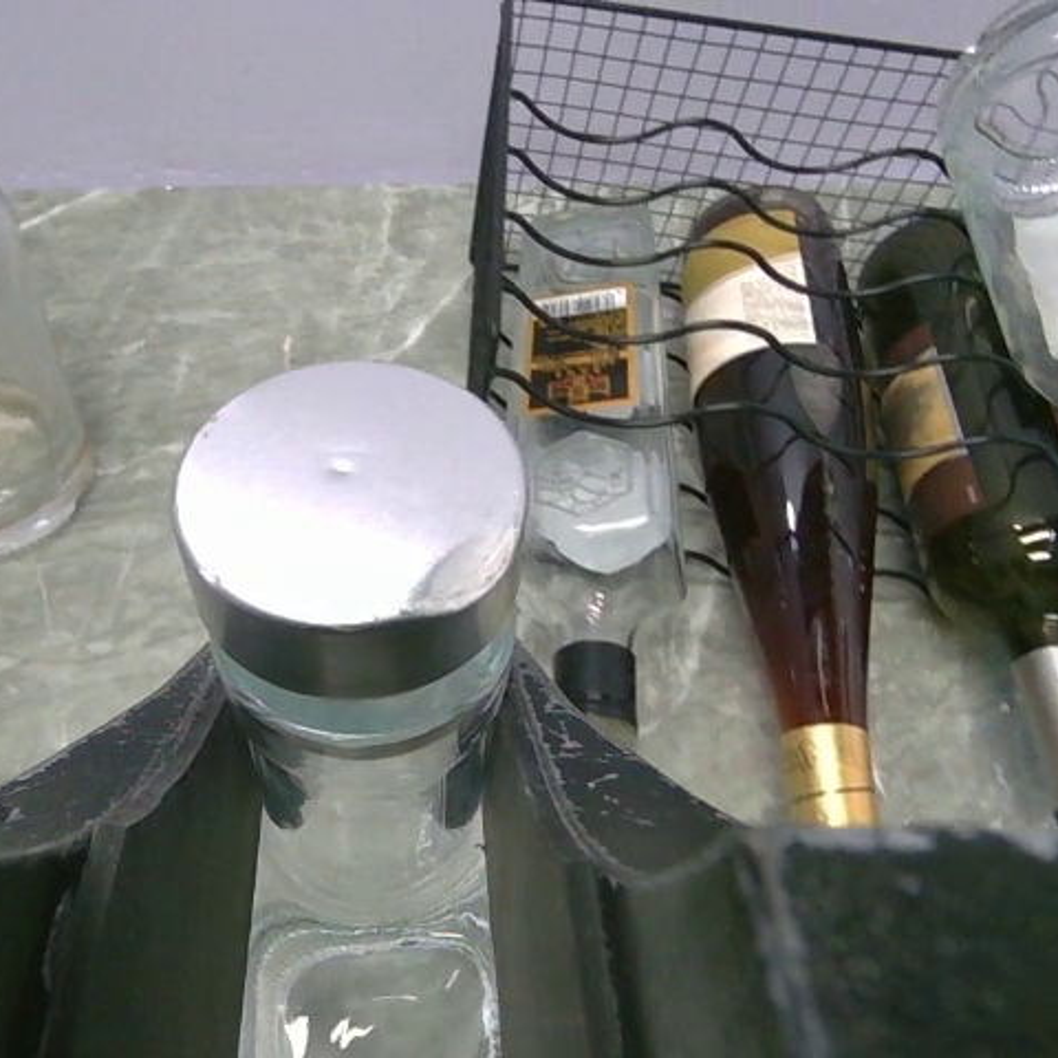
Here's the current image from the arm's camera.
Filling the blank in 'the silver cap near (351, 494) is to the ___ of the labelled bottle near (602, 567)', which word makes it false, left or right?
right
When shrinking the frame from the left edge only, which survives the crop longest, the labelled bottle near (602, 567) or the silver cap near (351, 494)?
the labelled bottle
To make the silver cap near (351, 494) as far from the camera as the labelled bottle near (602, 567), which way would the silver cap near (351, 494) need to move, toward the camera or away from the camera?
away from the camera
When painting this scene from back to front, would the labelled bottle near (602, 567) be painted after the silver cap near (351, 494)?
no
